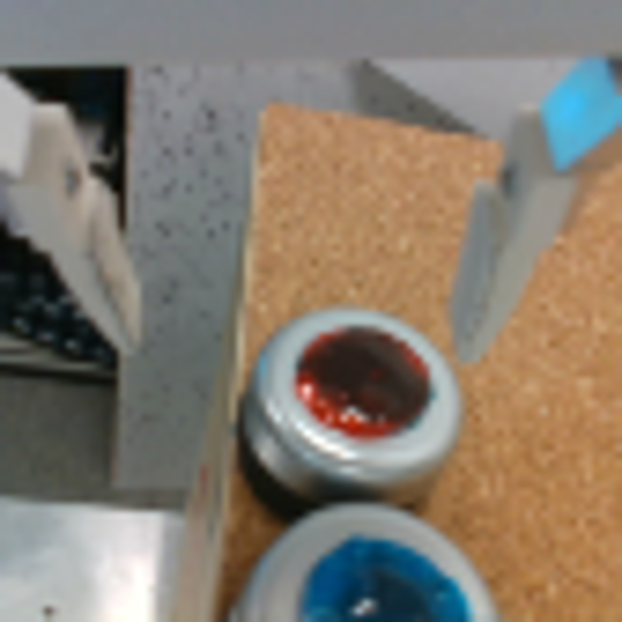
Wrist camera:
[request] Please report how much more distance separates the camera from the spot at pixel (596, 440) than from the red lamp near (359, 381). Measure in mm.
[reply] 54 mm.
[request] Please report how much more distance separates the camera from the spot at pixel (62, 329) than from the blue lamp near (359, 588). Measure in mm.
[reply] 1521 mm.
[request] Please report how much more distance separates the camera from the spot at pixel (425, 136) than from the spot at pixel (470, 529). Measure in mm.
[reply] 159 mm.
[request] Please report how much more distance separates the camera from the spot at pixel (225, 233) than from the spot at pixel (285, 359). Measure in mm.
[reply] 1000 mm.
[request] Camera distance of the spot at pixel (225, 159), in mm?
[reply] 1156 mm.
